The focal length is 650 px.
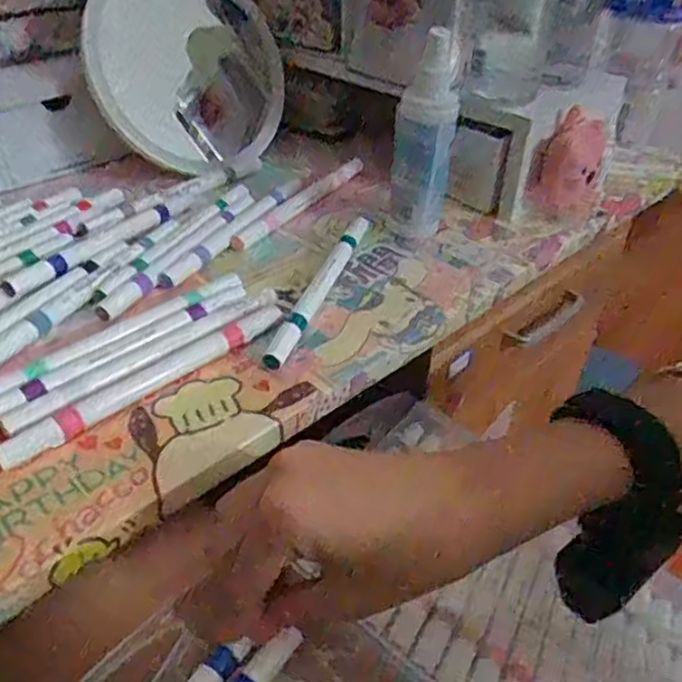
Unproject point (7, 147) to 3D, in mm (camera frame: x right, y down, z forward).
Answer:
(-265, -154, 519)

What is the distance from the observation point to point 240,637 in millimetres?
286

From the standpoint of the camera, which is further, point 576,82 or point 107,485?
point 576,82

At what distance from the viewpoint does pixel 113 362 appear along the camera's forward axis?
1.113 ft

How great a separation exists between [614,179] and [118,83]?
56.1cm

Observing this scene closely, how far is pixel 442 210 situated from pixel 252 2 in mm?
263

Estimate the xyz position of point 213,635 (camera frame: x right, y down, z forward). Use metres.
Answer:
(-0.055, 0.128, 0.284)

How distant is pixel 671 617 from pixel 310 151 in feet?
1.629

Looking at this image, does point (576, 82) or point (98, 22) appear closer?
point (576, 82)

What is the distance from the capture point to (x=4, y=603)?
0.821 ft

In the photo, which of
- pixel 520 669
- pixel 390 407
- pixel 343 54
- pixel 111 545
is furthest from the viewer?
pixel 343 54

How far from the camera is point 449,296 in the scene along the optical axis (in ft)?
1.352

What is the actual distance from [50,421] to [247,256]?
18.3 centimetres

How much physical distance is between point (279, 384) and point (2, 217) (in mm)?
267

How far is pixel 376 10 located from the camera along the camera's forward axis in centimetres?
47.5

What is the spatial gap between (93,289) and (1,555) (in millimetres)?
178

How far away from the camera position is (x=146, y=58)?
0.754m

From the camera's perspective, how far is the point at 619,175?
54.6 cm

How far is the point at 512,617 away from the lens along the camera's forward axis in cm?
33.6

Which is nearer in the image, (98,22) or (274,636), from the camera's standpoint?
(274,636)

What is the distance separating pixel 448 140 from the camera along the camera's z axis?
17.21 inches

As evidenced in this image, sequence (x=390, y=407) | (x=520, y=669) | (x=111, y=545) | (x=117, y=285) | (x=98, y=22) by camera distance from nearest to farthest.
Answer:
(x=111, y=545)
(x=520, y=669)
(x=117, y=285)
(x=390, y=407)
(x=98, y=22)

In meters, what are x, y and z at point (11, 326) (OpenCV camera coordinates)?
(-0.184, -0.008, 0.363)
